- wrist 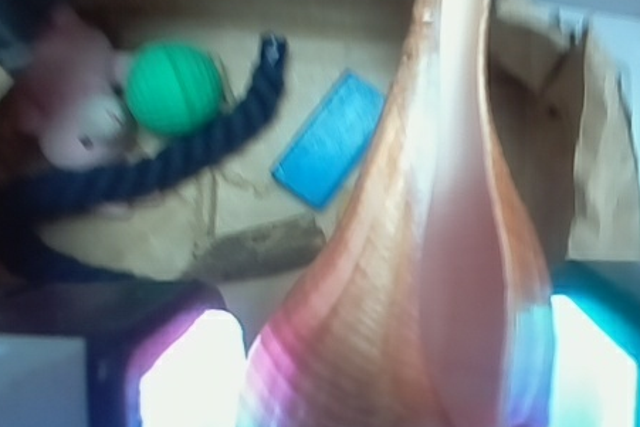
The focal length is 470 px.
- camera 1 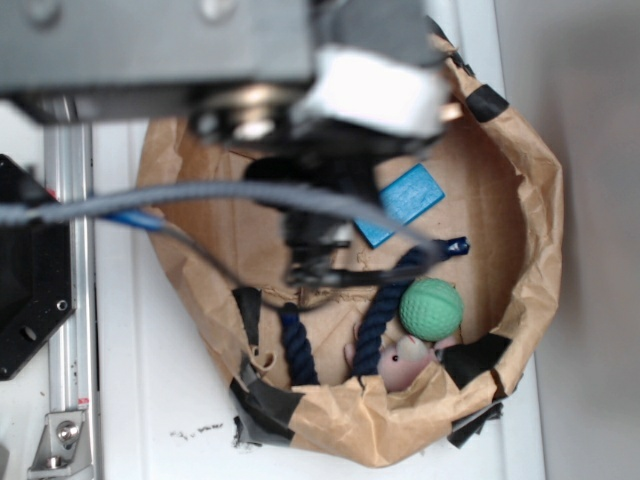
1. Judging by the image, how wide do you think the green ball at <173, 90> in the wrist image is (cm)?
The true width of the green ball at <173, 90> in the wrist image is 4 cm.
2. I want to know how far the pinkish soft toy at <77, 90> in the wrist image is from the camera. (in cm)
The camera's distance to the pinkish soft toy at <77, 90> in the wrist image comes out to 17 cm.
